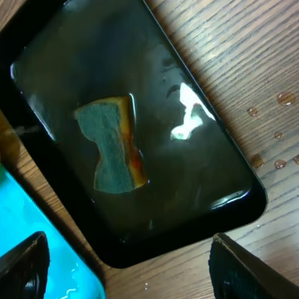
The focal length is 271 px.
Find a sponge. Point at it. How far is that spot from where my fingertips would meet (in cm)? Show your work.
Where the fingertips would meet: at (127, 247), depth ≈ 9.5 cm
Sponge: at (112, 145), depth ≈ 26.6 cm
Forward = object depth - fingertip depth = 26.6 - 9.5 = 17.1 cm
Right of the fingertips ≈ -1.5 cm
Down from the fingertips ≈ -3.7 cm
Distance = √(forward² + right² + down²) = √(17.1² + (-1.5)² + (-3.7)²) = 17.6 cm
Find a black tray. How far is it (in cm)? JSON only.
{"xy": [198, 207], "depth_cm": 27.6}
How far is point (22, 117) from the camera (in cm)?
30.5
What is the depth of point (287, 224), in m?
0.248
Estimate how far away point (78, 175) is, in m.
0.322
